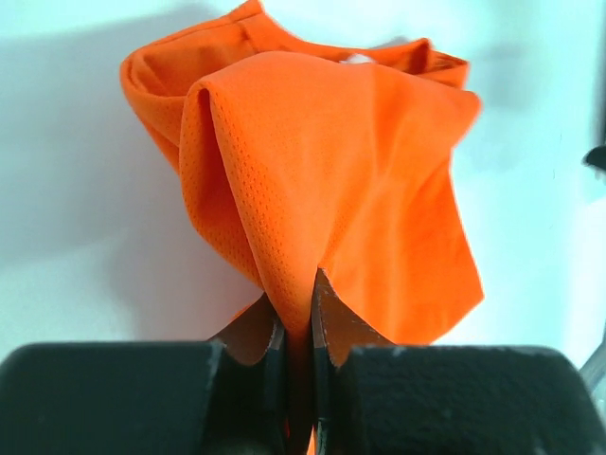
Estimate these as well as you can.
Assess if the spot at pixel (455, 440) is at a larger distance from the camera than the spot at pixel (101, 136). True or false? False.
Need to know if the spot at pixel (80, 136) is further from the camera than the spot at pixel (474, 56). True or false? False.
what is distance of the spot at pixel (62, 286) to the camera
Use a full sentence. Seen from the camera, the spot at pixel (62, 286) lies at a depth of 15.7 centimeters.
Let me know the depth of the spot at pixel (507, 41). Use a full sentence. The spot at pixel (507, 41) has a depth from the camera of 29.9 centimeters.
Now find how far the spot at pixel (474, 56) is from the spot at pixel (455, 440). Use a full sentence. The distance of the spot at pixel (455, 440) from the spot at pixel (474, 56) is about 32.0 centimeters.
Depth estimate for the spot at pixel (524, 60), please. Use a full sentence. In camera coordinates, the spot at pixel (524, 60) has a depth of 32.0 centimeters.
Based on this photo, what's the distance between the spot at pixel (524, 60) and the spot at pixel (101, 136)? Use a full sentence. A straight line from the spot at pixel (524, 60) to the spot at pixel (101, 136) would be 34.7 centimeters long.
